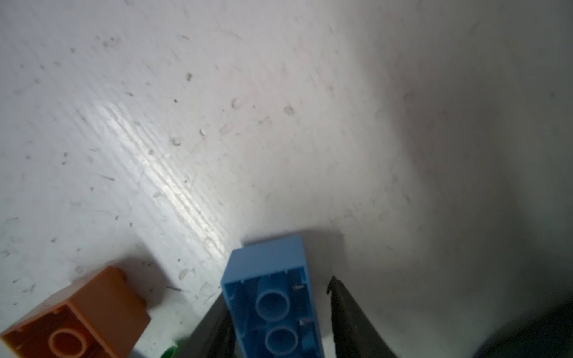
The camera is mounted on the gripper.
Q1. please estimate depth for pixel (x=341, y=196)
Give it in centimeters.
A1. 9.1 cm

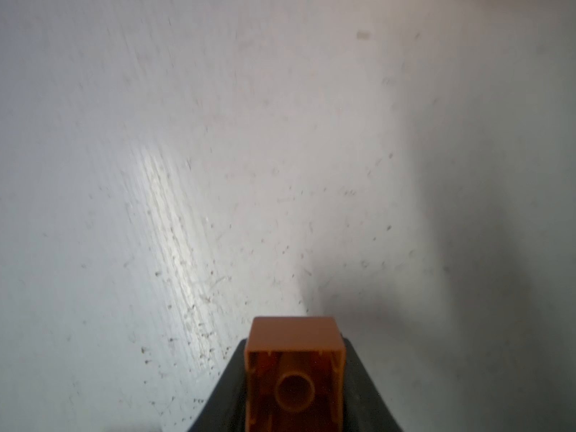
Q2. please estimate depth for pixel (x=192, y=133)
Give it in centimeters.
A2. 14.3 cm

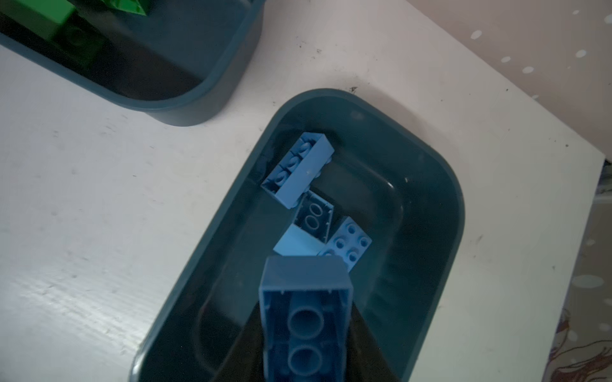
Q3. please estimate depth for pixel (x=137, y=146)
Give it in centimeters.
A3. 18.9 cm

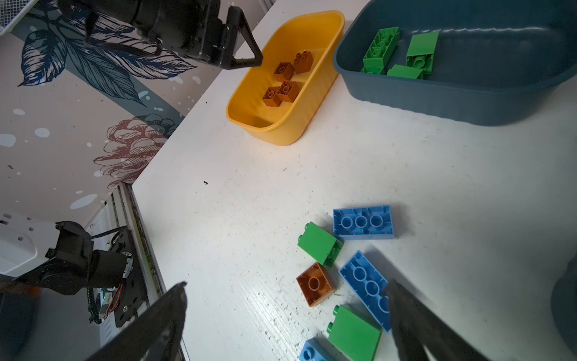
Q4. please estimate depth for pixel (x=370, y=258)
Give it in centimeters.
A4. 23.1 cm

